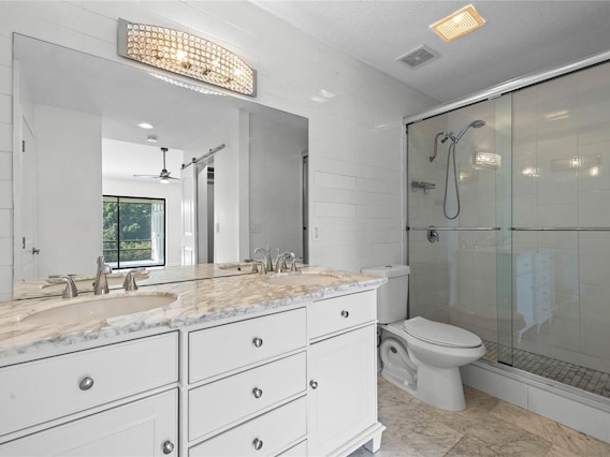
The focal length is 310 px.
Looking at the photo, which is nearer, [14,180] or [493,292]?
[14,180]

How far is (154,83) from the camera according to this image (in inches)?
56.8

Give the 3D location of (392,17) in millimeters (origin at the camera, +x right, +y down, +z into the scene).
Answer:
(526, -1269, 1841)

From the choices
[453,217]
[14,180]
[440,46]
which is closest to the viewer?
[14,180]

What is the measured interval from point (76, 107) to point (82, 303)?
2.60ft

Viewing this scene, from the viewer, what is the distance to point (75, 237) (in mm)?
1237

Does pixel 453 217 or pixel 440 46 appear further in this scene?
pixel 453 217

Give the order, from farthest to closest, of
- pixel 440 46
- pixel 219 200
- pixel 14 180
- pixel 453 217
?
pixel 453 217, pixel 440 46, pixel 219 200, pixel 14 180

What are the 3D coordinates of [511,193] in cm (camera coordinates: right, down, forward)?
(154, -26, 228)

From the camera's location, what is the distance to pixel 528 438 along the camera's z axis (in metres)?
1.67

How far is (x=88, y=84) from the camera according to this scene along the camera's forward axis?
50.4 inches

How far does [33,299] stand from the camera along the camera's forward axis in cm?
114

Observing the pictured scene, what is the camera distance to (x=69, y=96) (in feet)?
4.08

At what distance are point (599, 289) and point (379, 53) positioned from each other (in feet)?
7.49

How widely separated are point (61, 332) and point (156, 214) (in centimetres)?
79

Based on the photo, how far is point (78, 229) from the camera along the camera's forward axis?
1243 millimetres

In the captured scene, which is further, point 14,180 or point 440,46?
point 440,46

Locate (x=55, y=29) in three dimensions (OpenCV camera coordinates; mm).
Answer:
(-973, -777, 1194)

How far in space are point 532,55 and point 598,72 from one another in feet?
1.50

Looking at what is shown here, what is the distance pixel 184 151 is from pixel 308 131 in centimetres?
83

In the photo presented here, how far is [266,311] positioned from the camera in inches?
43.3

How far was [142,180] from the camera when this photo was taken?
1.44 metres

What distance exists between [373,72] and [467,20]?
0.73m
